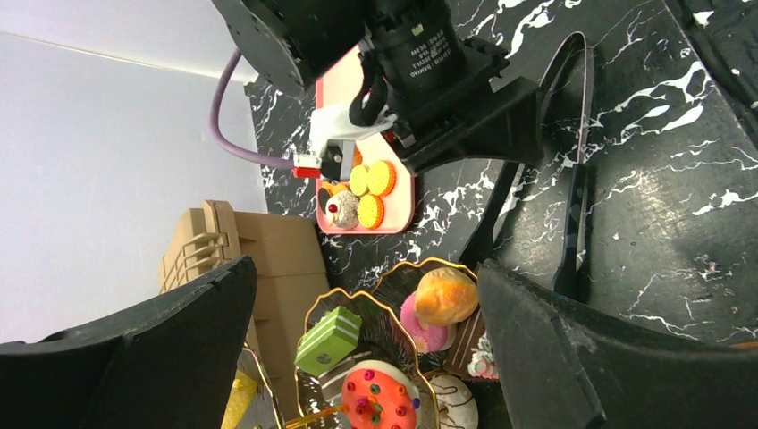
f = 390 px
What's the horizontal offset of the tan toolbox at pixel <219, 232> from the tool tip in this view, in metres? 0.204 metres to the left
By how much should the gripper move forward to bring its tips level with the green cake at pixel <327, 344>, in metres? 0.049 metres
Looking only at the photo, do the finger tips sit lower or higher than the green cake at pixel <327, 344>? Higher
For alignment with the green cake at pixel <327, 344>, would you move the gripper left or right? Left
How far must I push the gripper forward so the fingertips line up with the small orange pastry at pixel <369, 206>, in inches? 10.8 inches
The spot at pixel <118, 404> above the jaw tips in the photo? No
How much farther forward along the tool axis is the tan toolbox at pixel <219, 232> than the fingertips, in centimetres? 23.7 centimetres
